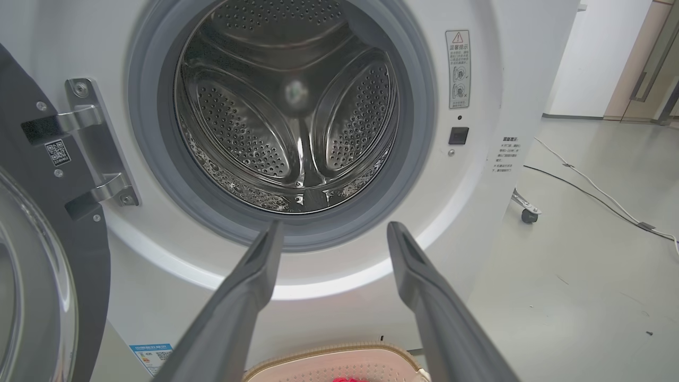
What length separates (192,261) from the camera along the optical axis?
0.369 metres

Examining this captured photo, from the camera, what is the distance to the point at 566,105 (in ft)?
8.353

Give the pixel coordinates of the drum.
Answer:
[286,122]

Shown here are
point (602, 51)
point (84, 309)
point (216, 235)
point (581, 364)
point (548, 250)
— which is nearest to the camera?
point (84, 309)

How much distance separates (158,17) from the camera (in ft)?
0.737

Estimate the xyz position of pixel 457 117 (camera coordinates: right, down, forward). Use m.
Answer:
(0.144, -0.107, 0.315)

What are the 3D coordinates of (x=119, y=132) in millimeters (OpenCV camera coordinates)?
(-239, -78, 271)

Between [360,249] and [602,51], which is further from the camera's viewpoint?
[602,51]

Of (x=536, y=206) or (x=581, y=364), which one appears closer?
(x=581, y=364)

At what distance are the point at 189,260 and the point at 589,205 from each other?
1.546m

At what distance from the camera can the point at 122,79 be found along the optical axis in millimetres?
246

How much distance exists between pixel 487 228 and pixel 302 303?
12.01 inches

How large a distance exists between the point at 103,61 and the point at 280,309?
374 mm

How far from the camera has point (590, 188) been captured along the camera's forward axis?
1274 mm

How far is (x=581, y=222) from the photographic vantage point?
39.98 inches

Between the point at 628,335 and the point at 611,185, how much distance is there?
3.654 feet

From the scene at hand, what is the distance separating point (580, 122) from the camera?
2525 millimetres

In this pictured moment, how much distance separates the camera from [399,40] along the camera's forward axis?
10.41 inches
